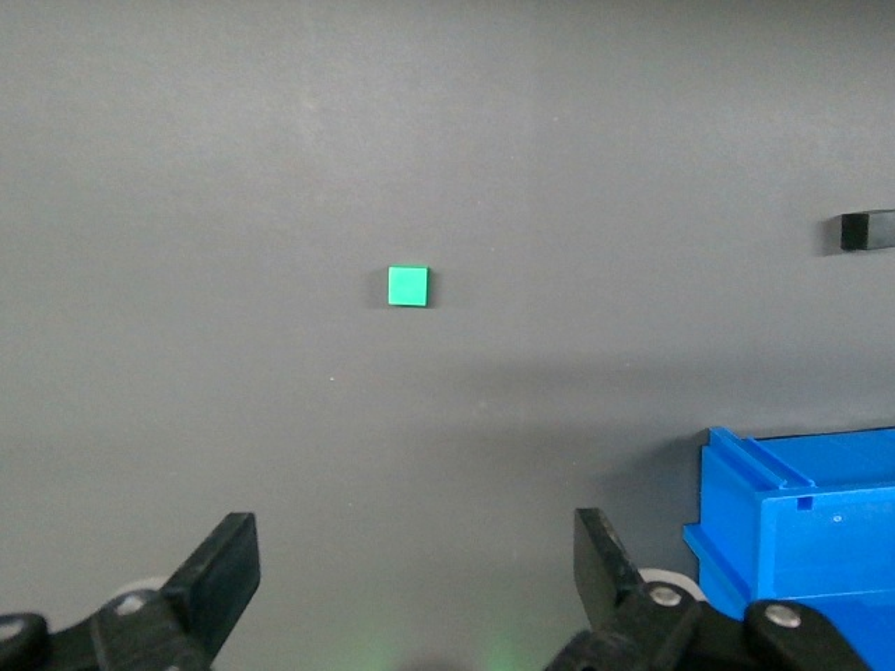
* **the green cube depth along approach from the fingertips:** 36.6cm
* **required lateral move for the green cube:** left
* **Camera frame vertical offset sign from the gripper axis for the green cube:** up
